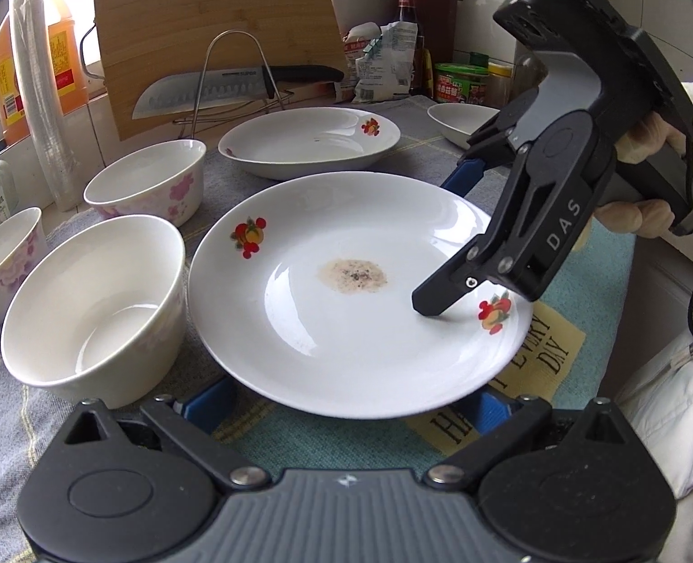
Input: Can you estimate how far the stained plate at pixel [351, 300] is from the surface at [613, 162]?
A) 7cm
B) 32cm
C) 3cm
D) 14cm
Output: D
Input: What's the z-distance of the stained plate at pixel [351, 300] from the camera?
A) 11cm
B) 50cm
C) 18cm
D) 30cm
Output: C
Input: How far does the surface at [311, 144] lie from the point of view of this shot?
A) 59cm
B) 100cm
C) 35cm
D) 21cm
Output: C
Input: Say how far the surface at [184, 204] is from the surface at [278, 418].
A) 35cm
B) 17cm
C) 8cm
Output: B
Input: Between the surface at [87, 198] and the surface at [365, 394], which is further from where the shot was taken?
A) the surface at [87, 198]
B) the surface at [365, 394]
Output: A
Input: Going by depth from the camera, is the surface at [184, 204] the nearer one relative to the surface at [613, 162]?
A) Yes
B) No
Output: B
